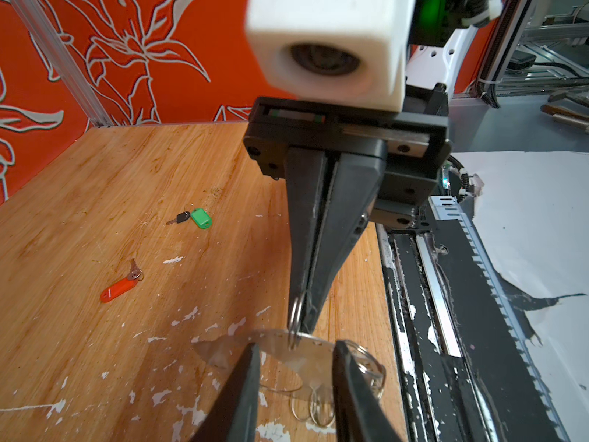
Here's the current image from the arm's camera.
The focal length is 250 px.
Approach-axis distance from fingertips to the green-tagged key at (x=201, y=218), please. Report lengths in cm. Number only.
29.9
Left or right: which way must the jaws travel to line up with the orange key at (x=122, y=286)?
left
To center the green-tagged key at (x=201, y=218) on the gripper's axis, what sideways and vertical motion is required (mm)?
left: 150 and down: 103
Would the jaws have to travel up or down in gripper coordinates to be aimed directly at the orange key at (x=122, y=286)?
down
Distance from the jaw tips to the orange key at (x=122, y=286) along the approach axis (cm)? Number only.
20.0
